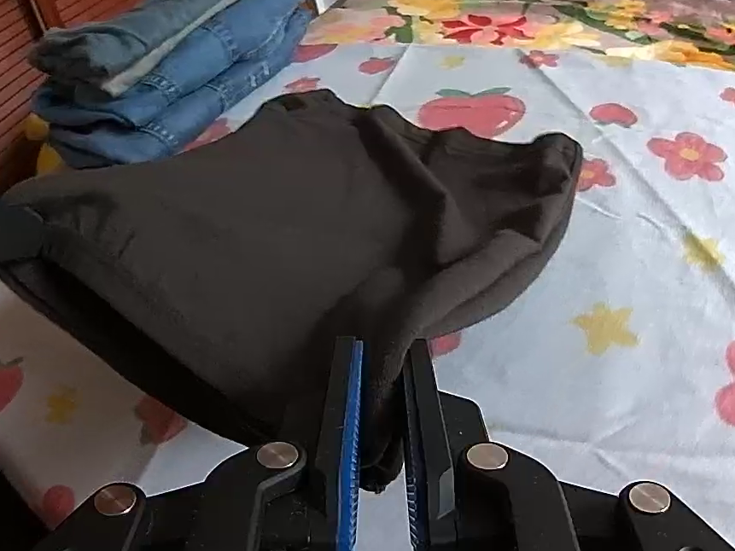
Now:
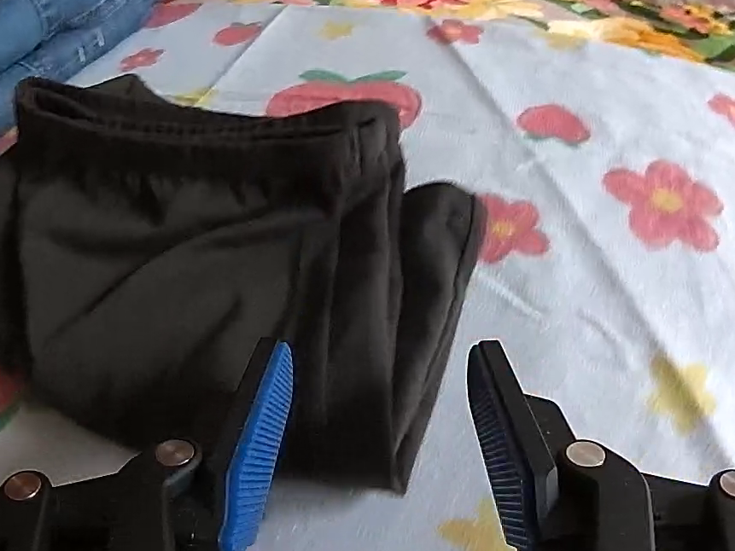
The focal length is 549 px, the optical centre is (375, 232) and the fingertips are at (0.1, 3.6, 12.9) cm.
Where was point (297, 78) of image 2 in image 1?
[435, 95]
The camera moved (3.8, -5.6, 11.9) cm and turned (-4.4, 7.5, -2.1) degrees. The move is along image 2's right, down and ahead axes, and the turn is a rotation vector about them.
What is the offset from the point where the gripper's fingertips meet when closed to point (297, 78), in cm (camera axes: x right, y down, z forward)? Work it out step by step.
In image 1: (435, 95)
Lens distortion: too large to triangulate
Depth: about 31.1 cm
Right of the camera: about -4.6 cm
Down from the camera: about -9.0 cm
Offset = (right, down, depth) - fingertips = (-4.6, -9.0, 31.1) - (0.1, 3.6, 12.9) = (-4.7, -12.6, 18.2) cm
Between the fingers? no
